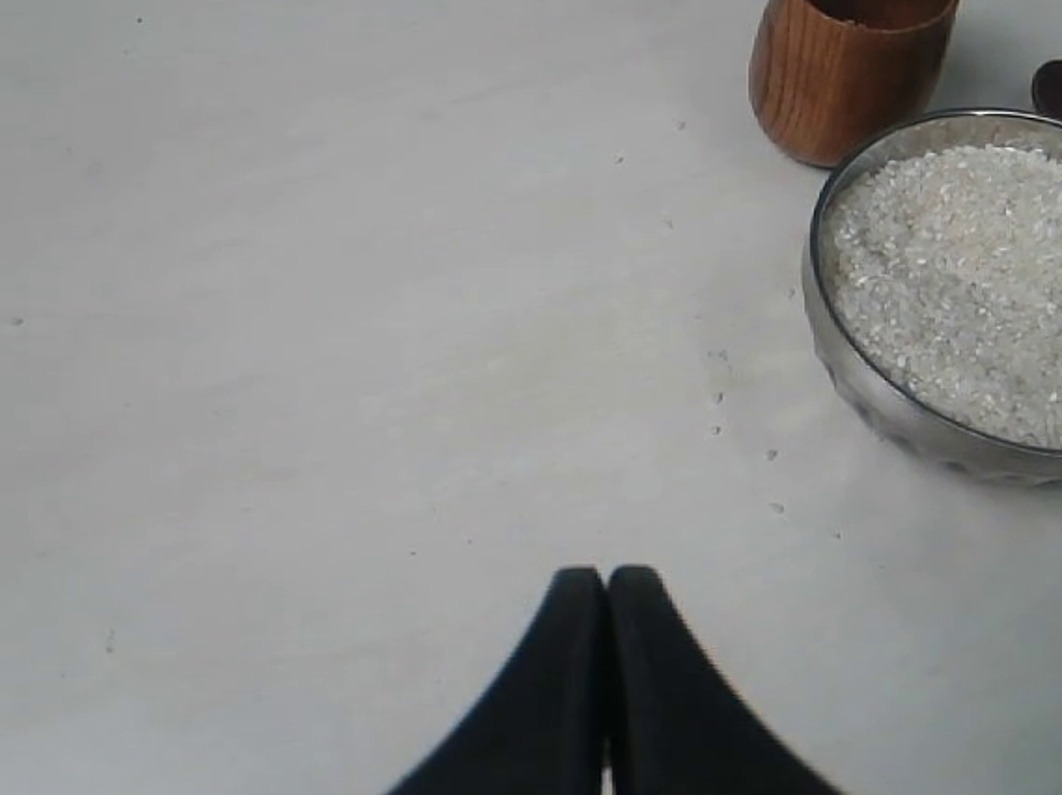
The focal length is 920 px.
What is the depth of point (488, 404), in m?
0.348
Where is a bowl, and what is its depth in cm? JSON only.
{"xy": [889, 407], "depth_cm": 28.7}
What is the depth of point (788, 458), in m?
0.340
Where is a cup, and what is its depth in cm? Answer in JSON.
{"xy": [848, 60], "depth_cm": 34.9}
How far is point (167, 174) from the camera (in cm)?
40.0
